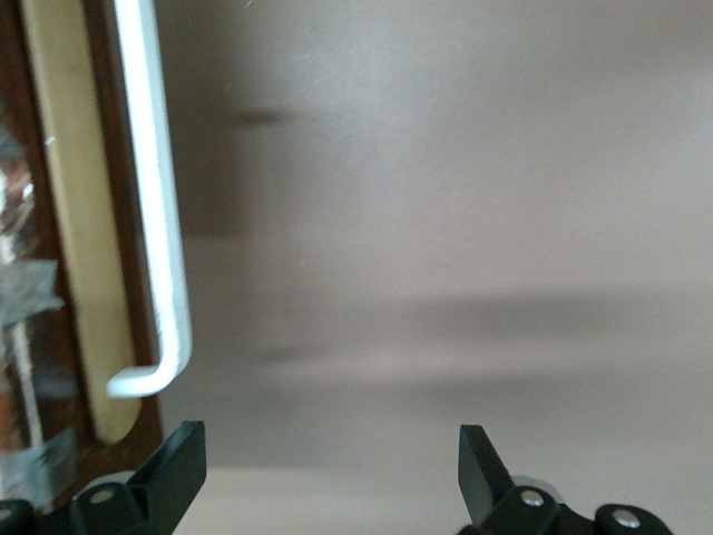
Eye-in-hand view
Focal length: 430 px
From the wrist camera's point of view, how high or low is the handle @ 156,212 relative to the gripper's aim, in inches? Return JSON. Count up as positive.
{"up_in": 3.3}
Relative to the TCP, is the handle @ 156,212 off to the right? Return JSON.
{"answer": false}
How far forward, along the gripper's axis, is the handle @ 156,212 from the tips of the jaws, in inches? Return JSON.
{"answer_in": 0.2}
